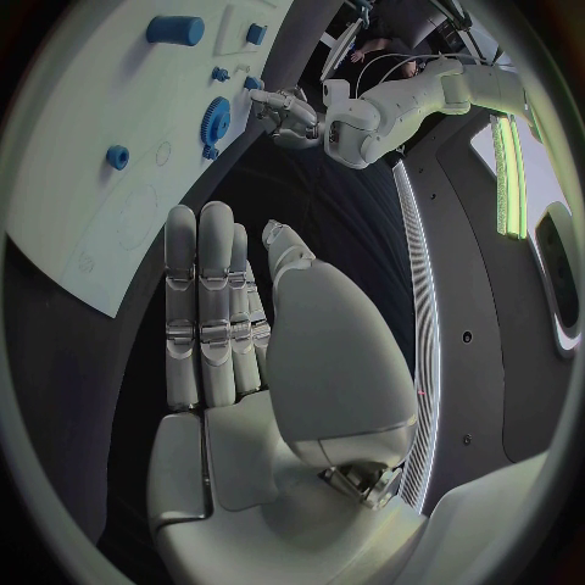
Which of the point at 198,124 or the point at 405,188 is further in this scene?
the point at 405,188

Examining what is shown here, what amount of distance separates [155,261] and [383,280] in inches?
45.31

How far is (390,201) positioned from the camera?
159.5 centimetres

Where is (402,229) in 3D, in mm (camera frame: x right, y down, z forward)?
(1298, -567, 1525)

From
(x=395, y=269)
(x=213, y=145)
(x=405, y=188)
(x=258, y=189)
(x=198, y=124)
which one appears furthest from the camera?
(x=405, y=188)

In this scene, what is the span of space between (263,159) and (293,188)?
197mm

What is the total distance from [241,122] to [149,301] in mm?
341

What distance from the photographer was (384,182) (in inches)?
68.63

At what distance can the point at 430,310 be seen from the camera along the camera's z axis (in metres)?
1.104

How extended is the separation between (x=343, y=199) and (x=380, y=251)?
0.411 metres

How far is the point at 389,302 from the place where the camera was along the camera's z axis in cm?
96.3

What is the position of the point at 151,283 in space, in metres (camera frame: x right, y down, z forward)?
(-0.238, -0.013, 0.229)

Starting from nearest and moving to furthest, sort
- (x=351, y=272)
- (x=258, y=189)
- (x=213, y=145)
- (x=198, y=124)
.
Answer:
(x=198, y=124), (x=213, y=145), (x=258, y=189), (x=351, y=272)

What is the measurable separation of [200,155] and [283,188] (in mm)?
602

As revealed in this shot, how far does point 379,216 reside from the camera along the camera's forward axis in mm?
1257

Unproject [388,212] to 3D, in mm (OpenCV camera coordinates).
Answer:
(1030, -655, 1415)

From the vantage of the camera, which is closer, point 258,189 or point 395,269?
point 258,189

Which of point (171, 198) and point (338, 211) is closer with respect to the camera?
point (171, 198)

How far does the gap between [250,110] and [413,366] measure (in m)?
1.431

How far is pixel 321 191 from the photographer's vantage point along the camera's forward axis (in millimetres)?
898

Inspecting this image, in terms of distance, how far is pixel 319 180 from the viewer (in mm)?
930

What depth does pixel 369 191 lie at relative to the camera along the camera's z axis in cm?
132.3

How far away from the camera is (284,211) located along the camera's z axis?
70.0 cm
